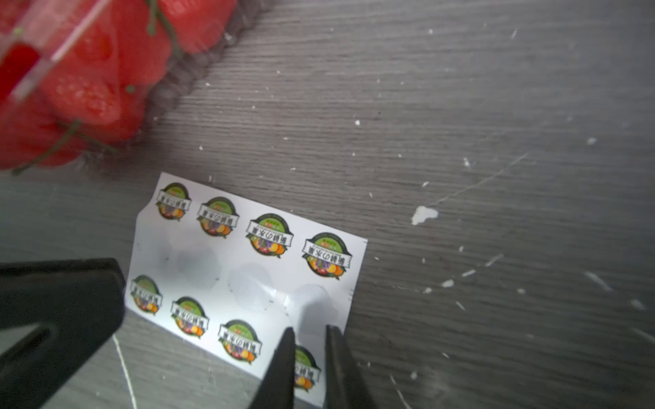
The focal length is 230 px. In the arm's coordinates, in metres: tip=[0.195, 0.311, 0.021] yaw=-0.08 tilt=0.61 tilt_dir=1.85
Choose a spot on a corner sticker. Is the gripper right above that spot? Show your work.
Corner sticker: at (304, 370)
Going straight down, the gripper lands at: (321, 329)
Gap right in the picture ≈ -0.008 m
Gap up in the picture ≈ -0.018 m
Picture right, in the arm's axes = (cos(yaw), sin(yaw)) = (cos(-0.08), sin(-0.08)) = (0.997, -0.080)
Picture up, in the arm's axes = (-sin(yaw), cos(yaw)) = (0.080, 0.997)
Move = gap right * picture right + gap up * picture up = -0.008 * (0.997, -0.080) + (-0.018) * (0.080, 0.997) = (-0.009, -0.017) m
Target = tip + move = (0.195, 0.311) + (-0.009, -0.017) = (0.186, 0.294) m
Length of the move = sqrt((-0.009)^2 + (-0.017)^2) = 0.019 m
Lined up (within 0.02 m)? 0.019 < 0.02, so yes
